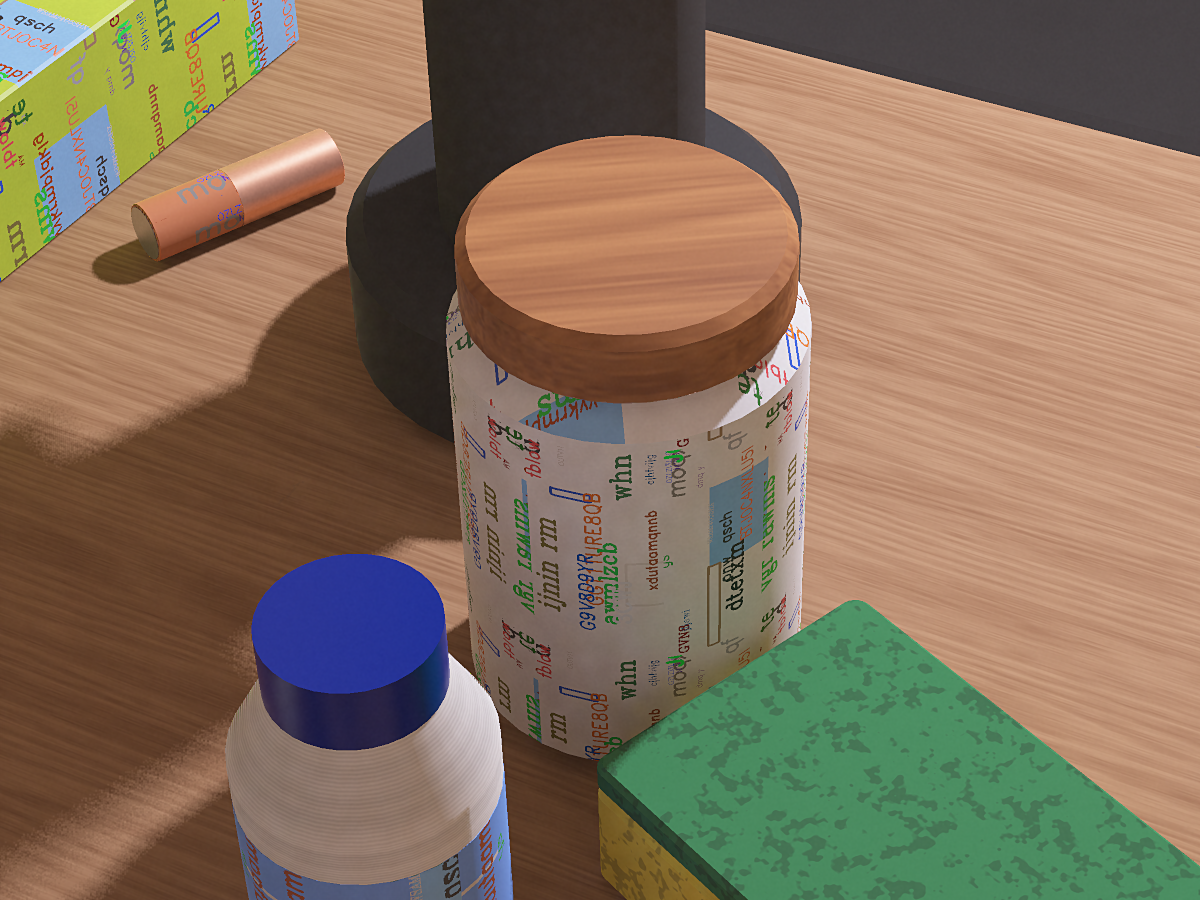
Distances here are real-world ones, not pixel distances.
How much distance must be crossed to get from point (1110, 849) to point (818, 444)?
146mm

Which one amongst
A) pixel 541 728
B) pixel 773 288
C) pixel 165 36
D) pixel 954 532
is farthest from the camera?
pixel 165 36

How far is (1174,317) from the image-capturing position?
612mm

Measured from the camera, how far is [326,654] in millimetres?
418

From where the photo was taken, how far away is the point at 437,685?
423mm

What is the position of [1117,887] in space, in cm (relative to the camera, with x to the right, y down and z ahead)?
(8.6, 7.3, 45.5)

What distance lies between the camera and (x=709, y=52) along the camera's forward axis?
2.272 ft

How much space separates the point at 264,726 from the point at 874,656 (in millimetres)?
122

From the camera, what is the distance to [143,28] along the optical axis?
642mm

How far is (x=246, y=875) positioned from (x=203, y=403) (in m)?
0.169

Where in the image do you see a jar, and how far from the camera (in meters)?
(627, 432), 0.456 meters

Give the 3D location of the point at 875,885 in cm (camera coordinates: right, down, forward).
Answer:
(4.6, 7.3, 45.6)

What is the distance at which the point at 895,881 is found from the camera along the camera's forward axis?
45.7cm

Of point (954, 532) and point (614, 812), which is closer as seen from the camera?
point (614, 812)

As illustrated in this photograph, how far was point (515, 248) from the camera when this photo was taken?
0.463 meters

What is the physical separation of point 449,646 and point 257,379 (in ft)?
0.308

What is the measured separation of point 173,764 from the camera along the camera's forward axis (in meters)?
0.521

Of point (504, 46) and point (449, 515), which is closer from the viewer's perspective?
point (504, 46)
